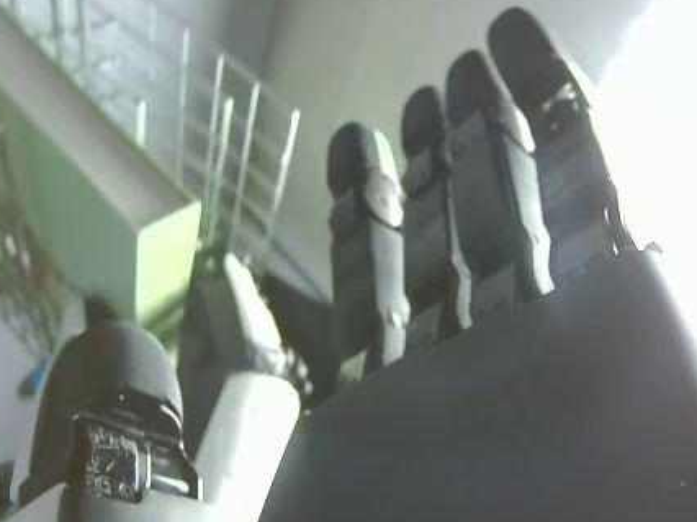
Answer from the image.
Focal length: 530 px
Does the spot at column 637, row 154 appear closer to the camera than the spot at column 10, row 370 in this picture? True or false?
True
What distance is there between the spot at column 94, row 64 and the spot at column 10, row 370?
0.326 m
What's the length of the vector from the spot at column 565, row 15 to the spot at column 506, row 472?
0.382 m
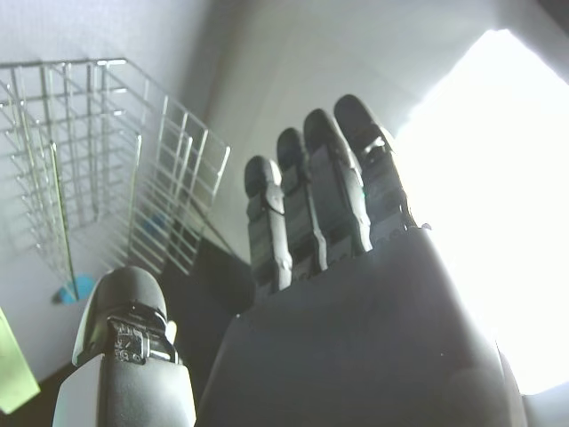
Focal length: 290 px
Does the spot at column 541, row 266 appear closer to the camera than the spot at column 49, row 314 in this picture? True or false?
True
What distance is there between the spot at column 549, row 286 and the spot at column 541, row 266?
0.042 m
What's the length of the vector from the spot at column 392, row 84 to the spot at column 530, row 182?
0.217 m
